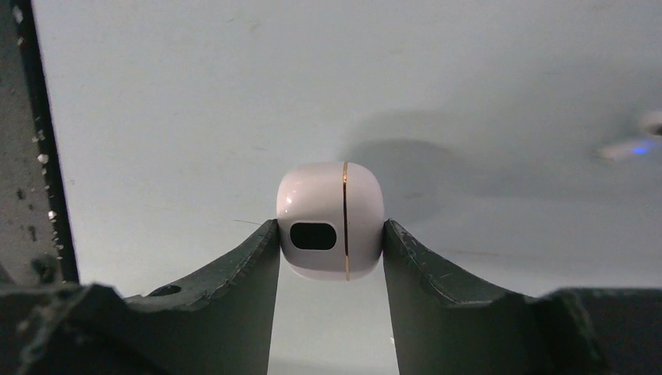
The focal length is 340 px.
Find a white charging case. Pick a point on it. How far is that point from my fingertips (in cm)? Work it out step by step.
Where the fingertips would meet: at (332, 227), depth ≈ 14.9 cm
White charging case: at (330, 220), depth ≈ 13.3 cm
Ahead = object depth - fingertip depth = 13.3 - 14.9 = -1.6 cm
Right of the fingertips ≈ -0.1 cm
Down from the fingertips ≈ -0.5 cm
Distance = √(ahead² + right² + down²) = √((-1.6)² + (-0.1)² + (-0.5)²) = 1.7 cm
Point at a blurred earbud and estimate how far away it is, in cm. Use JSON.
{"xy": [624, 148], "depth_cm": 15.2}
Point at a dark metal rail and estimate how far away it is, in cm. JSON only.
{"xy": [39, 156], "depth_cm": 17.1}
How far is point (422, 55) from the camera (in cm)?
14.5
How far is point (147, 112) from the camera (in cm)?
16.1
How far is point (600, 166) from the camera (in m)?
0.157
